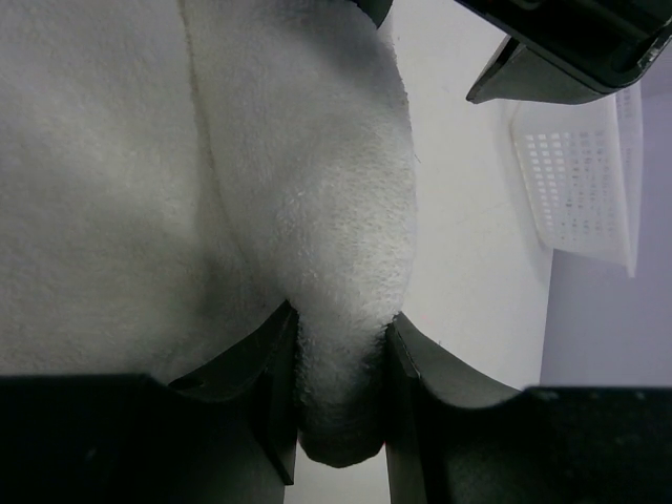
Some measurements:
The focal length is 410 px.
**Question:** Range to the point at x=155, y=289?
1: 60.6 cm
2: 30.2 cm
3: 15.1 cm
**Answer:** 3

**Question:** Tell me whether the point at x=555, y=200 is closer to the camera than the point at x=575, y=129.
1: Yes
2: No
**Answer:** 2

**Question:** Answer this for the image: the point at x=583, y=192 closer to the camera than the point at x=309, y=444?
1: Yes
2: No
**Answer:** 2

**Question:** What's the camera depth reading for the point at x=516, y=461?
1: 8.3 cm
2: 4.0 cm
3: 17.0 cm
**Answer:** 2

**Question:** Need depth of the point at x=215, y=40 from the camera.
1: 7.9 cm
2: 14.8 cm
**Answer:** 2

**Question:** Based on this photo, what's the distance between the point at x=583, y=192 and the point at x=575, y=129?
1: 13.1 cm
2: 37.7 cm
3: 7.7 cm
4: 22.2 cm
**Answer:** 3

